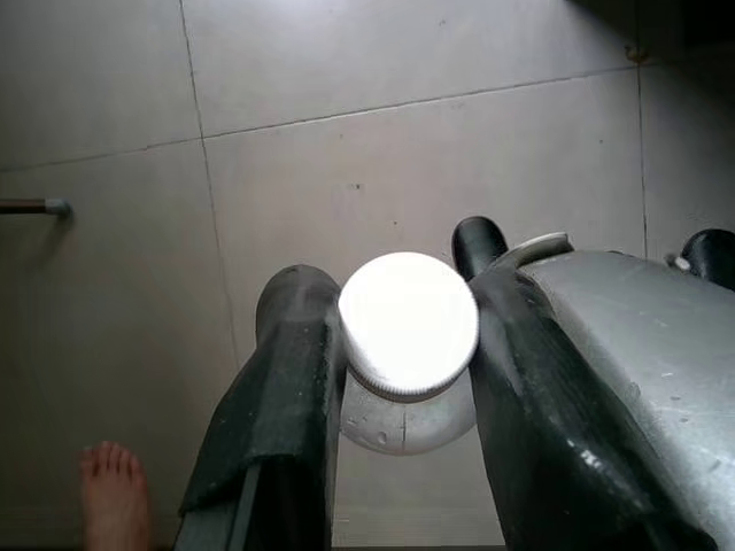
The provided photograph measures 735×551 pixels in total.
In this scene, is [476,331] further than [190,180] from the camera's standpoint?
No

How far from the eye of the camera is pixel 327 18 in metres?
0.619

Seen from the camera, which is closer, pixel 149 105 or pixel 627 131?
pixel 627 131

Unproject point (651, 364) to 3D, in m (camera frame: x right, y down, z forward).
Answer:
(0.064, 0.020, 0.105)

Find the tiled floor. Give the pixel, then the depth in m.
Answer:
[380, 172], 0.633 m

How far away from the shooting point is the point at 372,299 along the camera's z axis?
9.1 cm

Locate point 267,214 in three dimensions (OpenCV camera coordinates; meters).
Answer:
(-0.148, -0.089, 0.670)

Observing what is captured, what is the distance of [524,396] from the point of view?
2.49 inches

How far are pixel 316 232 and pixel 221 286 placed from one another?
0.172 metres

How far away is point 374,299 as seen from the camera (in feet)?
0.297

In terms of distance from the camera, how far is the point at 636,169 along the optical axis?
0.580 metres

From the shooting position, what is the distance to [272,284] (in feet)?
0.315

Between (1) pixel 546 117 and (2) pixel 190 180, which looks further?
(2) pixel 190 180

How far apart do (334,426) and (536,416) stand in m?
0.028

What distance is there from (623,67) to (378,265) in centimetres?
62.1

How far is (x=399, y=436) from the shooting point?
0.102m

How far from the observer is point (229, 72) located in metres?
0.653

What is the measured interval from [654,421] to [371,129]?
0.588m

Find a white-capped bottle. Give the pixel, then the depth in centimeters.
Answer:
(409, 344), 8.5 centimeters
